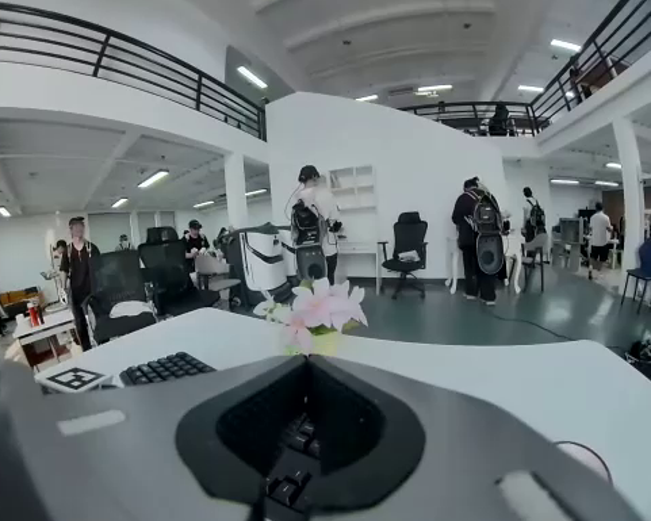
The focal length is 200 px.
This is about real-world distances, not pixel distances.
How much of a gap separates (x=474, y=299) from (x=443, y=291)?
0.43m

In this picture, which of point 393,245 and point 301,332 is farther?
point 393,245

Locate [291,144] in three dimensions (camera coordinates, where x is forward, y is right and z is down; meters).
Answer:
(3.045, -0.534, -1.921)

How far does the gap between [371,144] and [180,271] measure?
2908 mm

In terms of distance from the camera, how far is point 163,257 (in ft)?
4.97

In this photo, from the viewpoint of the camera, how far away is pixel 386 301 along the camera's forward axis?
7.862 ft

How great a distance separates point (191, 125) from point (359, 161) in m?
2.30

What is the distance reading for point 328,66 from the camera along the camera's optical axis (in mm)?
4175

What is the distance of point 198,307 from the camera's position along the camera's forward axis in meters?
1.40

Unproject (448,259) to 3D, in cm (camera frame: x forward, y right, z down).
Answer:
(264.7, 171.7, -1.3)

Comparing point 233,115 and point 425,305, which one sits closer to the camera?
point 425,305

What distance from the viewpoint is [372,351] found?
393 millimetres

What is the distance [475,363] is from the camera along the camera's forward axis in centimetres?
30.8

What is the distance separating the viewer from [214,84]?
7.346 ft

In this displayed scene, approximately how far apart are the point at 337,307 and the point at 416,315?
1954 mm

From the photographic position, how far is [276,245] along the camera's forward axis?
100.35 inches

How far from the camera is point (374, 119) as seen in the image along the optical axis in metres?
2.61

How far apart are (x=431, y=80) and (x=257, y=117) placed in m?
5.07

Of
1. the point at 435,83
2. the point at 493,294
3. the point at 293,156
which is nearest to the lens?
the point at 493,294

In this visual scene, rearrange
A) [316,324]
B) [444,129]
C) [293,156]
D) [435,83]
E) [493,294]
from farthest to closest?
[435,83] > [293,156] > [444,129] > [493,294] > [316,324]

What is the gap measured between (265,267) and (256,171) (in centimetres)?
267.6

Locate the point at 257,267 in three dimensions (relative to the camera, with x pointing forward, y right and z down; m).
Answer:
(2.349, -0.807, 0.083)

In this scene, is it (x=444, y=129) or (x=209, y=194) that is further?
(x=209, y=194)
